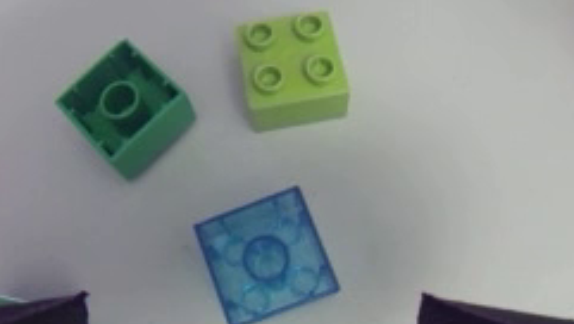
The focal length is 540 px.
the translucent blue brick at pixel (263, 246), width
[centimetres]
3.1 cm
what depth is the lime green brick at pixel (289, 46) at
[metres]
0.170 m
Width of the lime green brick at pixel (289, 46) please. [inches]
1.2 in
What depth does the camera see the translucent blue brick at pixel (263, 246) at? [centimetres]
14.8 cm
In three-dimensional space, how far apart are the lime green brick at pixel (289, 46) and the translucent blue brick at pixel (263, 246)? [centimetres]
6.5 cm
